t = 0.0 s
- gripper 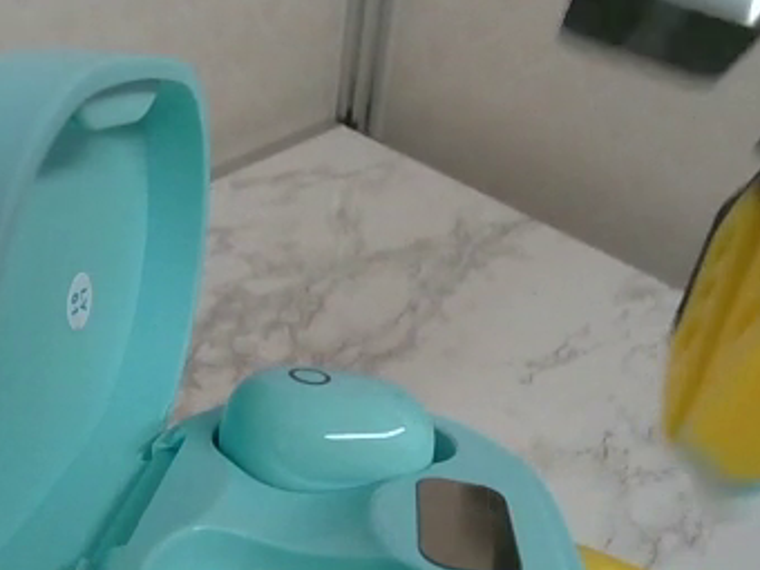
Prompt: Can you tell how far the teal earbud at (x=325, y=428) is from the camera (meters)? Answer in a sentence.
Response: Relative to the camera, the teal earbud at (x=325, y=428) sits at a depth of 0.079 m.

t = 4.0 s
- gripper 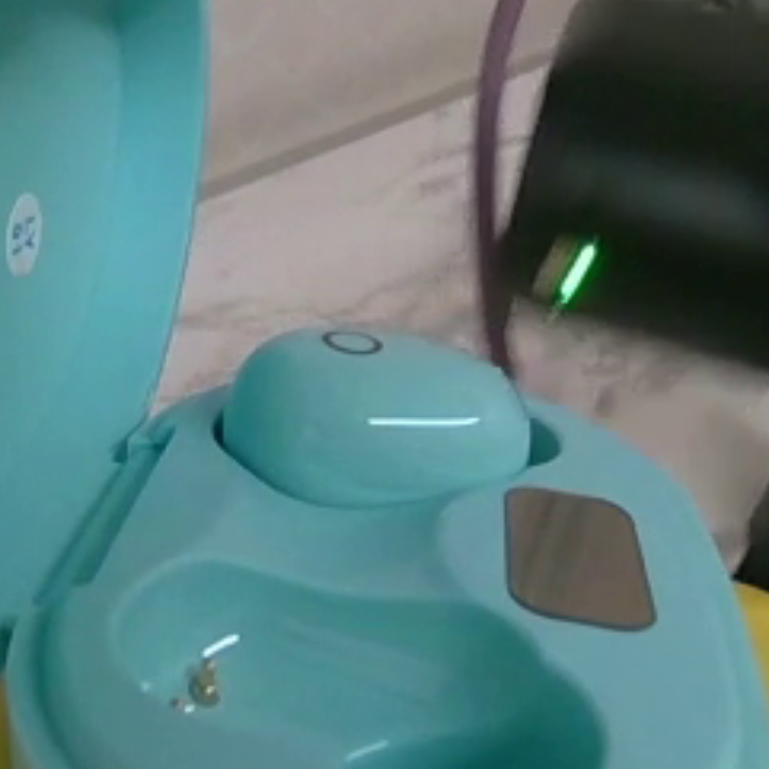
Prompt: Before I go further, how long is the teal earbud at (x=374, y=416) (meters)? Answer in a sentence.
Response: In the real world, the longest dimension of the teal earbud at (x=374, y=416) is about 0.021 m.

